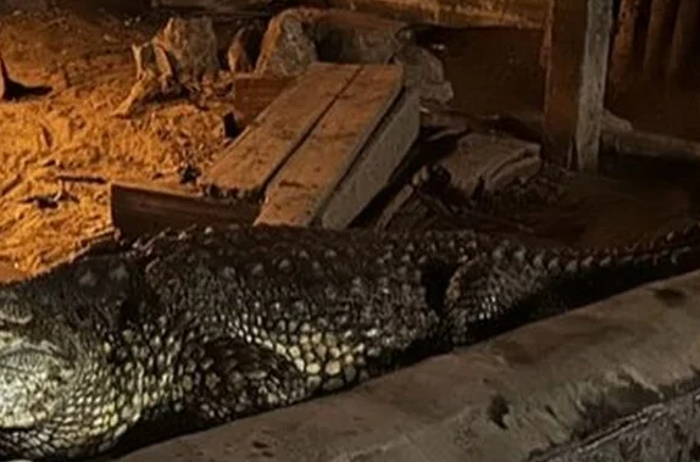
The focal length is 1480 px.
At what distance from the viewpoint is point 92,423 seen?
3213 millimetres

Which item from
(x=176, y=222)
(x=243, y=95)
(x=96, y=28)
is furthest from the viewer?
(x=96, y=28)

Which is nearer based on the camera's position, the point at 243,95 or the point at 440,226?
the point at 440,226

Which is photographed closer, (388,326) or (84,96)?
(388,326)

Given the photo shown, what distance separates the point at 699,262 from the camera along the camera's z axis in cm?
410

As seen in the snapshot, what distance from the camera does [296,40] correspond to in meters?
6.85

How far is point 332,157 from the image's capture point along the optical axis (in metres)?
5.18

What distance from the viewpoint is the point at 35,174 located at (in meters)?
5.80

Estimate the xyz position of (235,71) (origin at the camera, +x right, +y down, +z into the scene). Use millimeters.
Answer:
(-541, -758, 7026)

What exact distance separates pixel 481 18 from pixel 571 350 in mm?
5481

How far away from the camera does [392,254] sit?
370cm

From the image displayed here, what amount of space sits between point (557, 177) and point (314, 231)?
2219 millimetres

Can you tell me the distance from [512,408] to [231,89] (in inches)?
164

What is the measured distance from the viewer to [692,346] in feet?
10.2

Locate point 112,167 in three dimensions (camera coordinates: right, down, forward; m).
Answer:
(-0.95, -0.26, 5.92)

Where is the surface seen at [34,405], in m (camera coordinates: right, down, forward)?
(-0.66, 0.37, 3.08)

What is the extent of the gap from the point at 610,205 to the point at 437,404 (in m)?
2.99

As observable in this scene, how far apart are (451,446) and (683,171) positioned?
3.48 meters

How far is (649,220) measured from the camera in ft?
17.6

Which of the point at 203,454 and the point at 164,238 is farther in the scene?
the point at 164,238

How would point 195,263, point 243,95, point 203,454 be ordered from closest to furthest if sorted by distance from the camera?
point 203,454
point 195,263
point 243,95

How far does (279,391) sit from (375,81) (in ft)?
8.84

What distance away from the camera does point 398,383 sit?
280 cm
